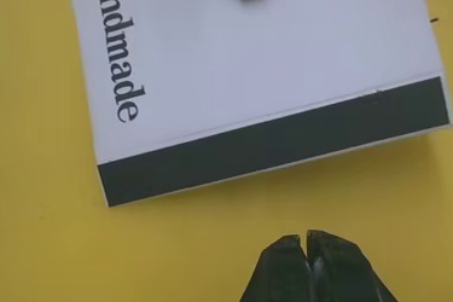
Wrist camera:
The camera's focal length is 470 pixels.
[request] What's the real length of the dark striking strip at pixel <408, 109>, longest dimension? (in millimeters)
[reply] Probably 83 mm.
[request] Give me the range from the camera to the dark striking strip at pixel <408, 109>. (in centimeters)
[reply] 10.7 cm or so.
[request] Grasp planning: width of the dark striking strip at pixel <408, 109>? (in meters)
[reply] 0.011 m wide.
